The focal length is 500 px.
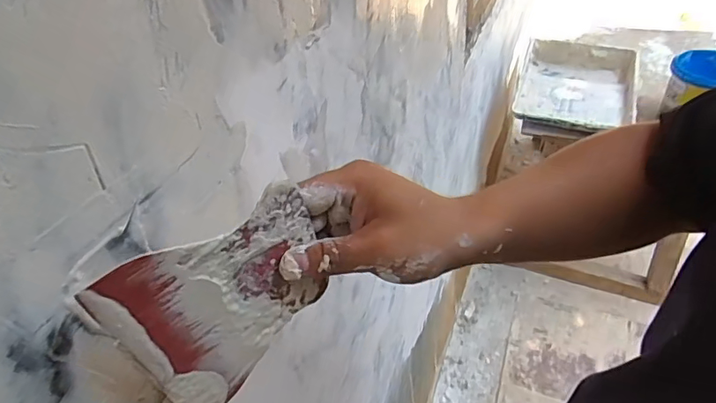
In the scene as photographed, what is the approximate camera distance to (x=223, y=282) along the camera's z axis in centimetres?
24.3

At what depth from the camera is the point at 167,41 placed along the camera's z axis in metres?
0.247

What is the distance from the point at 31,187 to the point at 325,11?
267 millimetres

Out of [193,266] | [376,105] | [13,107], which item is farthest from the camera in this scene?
[376,105]

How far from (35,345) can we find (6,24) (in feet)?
0.422

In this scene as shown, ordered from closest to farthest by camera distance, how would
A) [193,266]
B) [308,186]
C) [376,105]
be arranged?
[193,266] → [308,186] → [376,105]

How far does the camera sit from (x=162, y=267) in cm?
21.5

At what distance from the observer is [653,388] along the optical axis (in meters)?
0.332

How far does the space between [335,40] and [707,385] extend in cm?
36.6

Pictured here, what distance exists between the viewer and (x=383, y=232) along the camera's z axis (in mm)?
261

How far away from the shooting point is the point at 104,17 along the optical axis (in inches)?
8.26

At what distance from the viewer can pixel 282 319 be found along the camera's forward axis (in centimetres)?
28.7

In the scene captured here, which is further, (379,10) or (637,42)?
(637,42)

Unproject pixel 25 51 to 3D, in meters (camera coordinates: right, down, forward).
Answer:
(-0.122, -0.055, 0.181)

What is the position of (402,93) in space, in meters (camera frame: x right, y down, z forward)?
(0.057, -0.140, 0.638)

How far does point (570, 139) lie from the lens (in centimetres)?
123.3

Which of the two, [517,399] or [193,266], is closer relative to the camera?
[193,266]

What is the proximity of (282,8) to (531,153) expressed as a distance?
178.6 cm

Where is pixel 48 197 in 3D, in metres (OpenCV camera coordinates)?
(-0.125, -0.002, 0.203)

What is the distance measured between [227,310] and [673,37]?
175.1cm

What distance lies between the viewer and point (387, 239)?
260 millimetres

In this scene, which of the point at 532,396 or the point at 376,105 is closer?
the point at 376,105

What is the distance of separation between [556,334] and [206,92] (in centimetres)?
136.1
